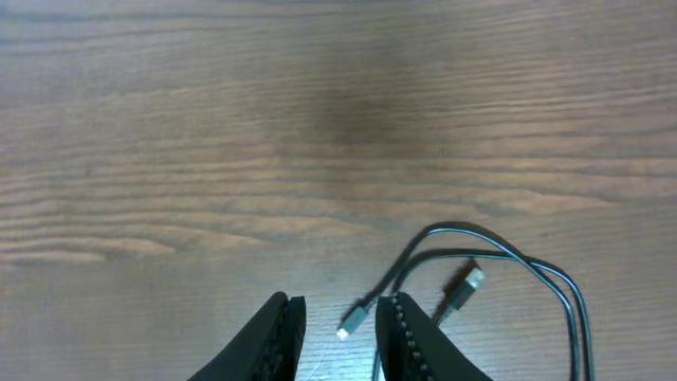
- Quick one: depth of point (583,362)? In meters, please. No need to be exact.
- 0.24 meters
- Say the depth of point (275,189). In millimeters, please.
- 278 millimeters
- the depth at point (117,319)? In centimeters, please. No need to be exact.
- 27 centimeters
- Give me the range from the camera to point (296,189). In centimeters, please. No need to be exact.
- 28 centimeters
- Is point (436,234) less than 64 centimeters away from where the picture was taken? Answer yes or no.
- yes
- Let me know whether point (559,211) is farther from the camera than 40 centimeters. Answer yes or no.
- no
